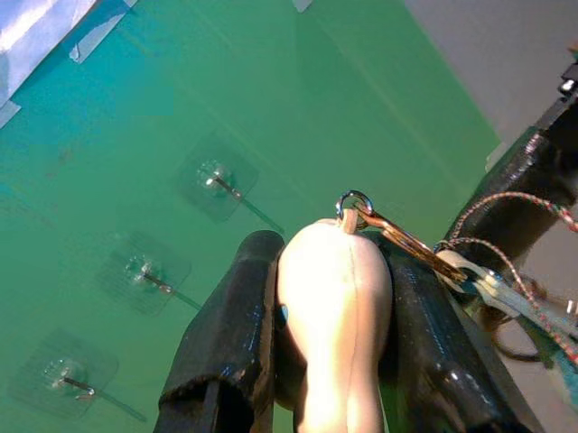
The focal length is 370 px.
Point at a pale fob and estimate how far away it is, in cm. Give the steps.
Pixel: (334, 283)
Edges: (286, 326), (387, 326)
Span in the image = 387 − 286 = 101 px
Physical span ≈ 1.8 cm
Distance = focal length × physical span ÷ span in the image = 370 × 1.8 ÷ 101 = 6.6 cm
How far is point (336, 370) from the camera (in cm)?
6.1
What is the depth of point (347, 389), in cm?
6.0
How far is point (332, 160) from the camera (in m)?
0.342
